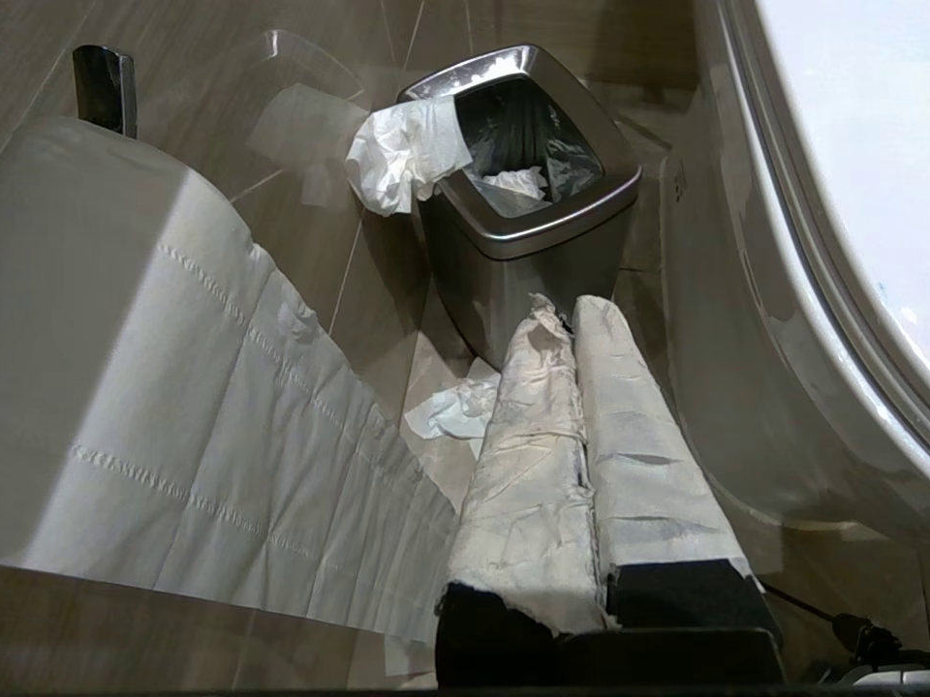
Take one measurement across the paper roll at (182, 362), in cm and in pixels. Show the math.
Actual size: about 10.4 cm
Endpoints: (142, 587), (215, 187)
Apparent size = sqrt((215 - 142)^2 + (587 - 187)^2) = 407 px
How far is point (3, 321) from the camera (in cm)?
13.5
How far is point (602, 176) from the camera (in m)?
0.564
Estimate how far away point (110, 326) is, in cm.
14.3
